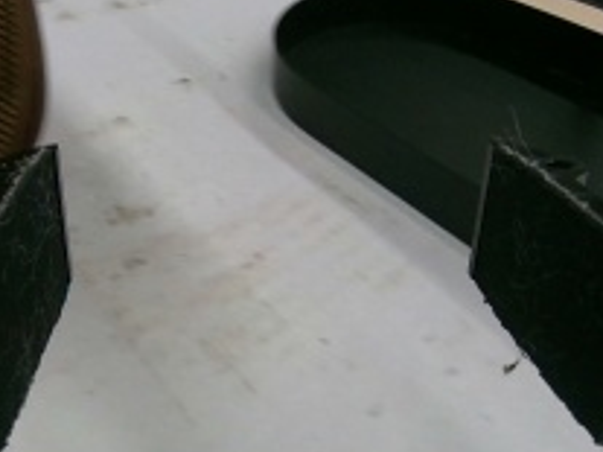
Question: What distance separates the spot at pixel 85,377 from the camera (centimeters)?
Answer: 21.3 centimeters, roughly.

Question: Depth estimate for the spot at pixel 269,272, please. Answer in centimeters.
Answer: Roughly 25.5 centimeters from the viewpoint.

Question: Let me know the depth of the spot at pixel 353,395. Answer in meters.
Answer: Around 0.217 meters.

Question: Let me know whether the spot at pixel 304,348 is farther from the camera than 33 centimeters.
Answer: Nope

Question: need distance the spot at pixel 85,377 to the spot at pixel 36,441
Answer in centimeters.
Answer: About 2.7 centimeters.

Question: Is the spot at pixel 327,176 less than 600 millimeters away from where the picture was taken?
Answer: Yep

